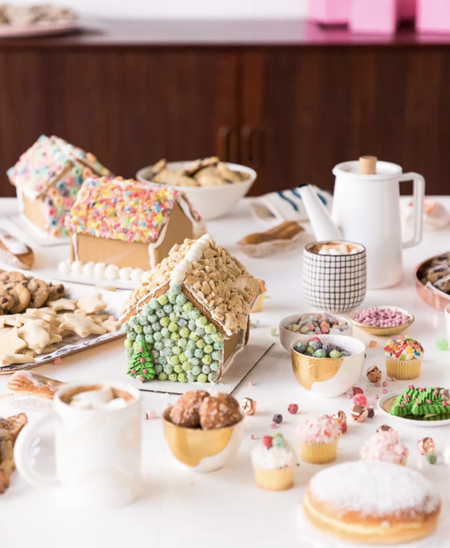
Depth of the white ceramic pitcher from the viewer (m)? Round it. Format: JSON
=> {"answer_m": 1.8}
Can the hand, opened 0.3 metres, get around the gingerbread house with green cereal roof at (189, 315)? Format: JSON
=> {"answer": true}
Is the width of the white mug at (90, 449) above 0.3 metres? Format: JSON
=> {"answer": false}
